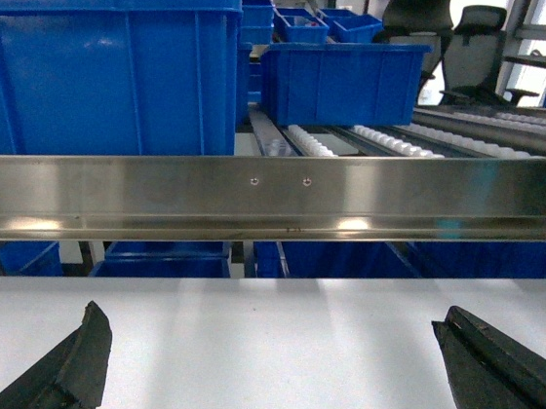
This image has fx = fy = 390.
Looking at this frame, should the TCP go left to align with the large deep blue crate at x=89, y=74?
Yes

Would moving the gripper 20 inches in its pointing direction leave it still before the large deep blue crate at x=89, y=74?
No

